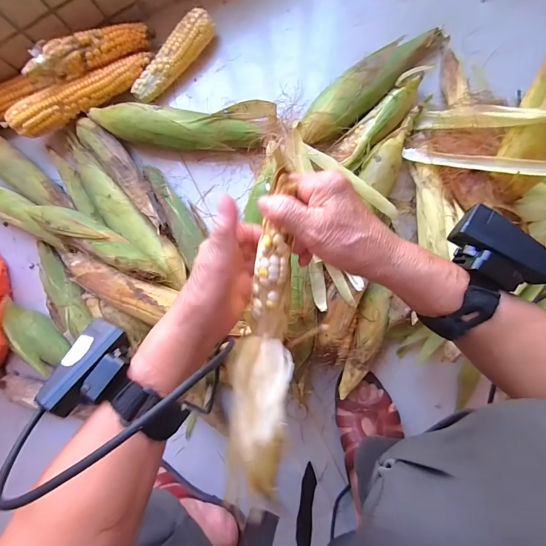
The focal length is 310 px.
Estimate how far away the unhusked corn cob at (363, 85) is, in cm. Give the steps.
Endpoints: (306, 143), (437, 27)
Physical size ≈ 24.0 cm
Apparent size = sqrt((437 - 306)^2 + (143 - 27)^2) = 175 px
Depth = focal length * physical size / apparent size = 310 * 24.0 / 175 = 42.5 cm
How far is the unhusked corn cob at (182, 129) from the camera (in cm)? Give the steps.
Endpoints: (87, 116), (276, 113)
Physical size ≈ 26.6 cm
Apparent size = sqrt((276 - 87)^2 + (116 - 113)^2) = 189 px
Depth = focal length * physical size / apparent size = 310 * 26.6 / 189 = 43.6 cm
